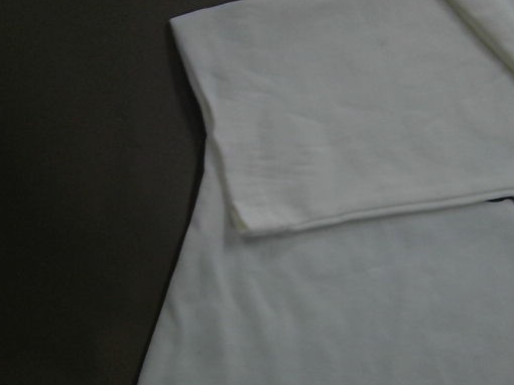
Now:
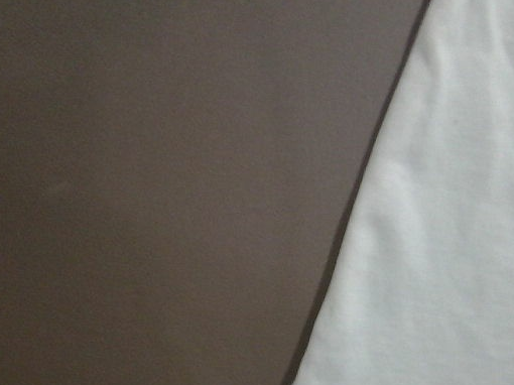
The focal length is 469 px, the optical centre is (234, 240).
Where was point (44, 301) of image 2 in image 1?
out of view
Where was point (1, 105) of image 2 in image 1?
out of view
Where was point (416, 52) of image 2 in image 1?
[181, 292]
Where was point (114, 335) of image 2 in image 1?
out of view
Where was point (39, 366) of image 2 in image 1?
out of view
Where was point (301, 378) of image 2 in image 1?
out of view
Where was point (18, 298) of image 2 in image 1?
out of view
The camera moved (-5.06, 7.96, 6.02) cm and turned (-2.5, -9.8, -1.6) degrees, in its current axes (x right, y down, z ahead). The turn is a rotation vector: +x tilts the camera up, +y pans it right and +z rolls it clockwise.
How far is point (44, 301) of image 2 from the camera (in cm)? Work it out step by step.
Match in image 1: out of view, so can't triangulate
Depth: about 15.4 cm
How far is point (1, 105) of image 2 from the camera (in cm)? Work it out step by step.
Match in image 1: out of view, so can't triangulate
Depth: about 15.4 cm
